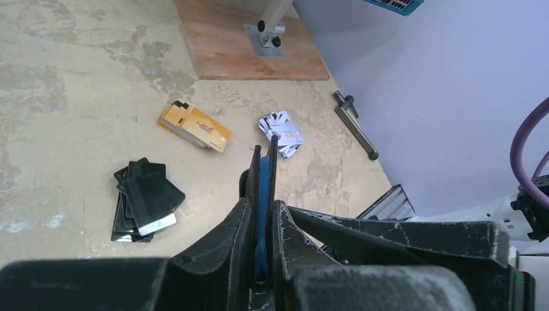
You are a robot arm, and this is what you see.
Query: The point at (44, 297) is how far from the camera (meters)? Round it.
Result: 0.03 m
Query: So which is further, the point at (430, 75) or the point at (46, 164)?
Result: the point at (430, 75)
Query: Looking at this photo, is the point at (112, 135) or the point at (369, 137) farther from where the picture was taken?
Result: the point at (369, 137)
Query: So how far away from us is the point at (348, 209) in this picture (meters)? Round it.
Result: 0.70 m
